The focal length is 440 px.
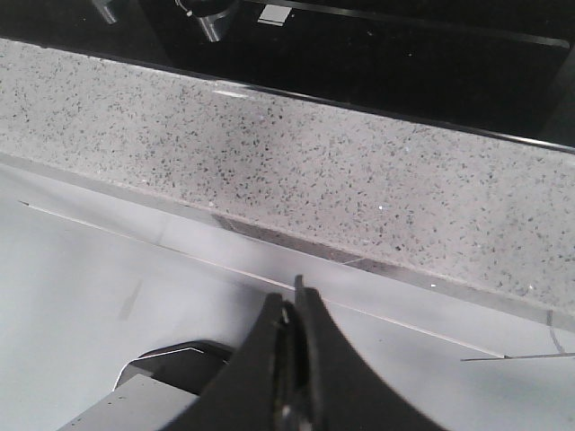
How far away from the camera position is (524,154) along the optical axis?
0.802 feet

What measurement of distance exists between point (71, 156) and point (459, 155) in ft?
0.791

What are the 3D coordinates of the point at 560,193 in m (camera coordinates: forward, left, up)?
(0.235, -0.145, 0.006)

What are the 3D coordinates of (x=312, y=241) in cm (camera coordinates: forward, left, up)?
(25.0, -1.6, -2.1)

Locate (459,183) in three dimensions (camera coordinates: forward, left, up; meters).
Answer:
(0.245, -0.096, 0.012)

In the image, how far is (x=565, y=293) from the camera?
21.9 centimetres

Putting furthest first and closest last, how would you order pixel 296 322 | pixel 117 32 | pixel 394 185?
pixel 117 32 → pixel 394 185 → pixel 296 322

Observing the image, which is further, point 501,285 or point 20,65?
point 20,65

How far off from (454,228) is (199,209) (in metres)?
0.146

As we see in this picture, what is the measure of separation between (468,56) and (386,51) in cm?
4.7

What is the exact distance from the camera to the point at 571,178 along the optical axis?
236mm

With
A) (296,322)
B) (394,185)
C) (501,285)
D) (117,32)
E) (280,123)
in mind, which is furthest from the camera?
(117,32)

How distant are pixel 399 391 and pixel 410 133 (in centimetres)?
36.7

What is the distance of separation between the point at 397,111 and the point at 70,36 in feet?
0.790

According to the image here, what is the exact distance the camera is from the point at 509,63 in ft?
0.845

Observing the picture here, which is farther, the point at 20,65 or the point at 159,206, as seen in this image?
the point at 20,65

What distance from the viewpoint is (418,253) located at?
0.236m

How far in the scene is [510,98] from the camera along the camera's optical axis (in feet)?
0.822

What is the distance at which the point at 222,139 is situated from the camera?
0.278 m

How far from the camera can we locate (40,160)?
294 millimetres

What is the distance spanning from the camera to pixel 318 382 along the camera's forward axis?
0.073 meters

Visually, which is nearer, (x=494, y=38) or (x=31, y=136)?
(x=494, y=38)

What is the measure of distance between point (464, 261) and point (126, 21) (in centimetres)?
27.6
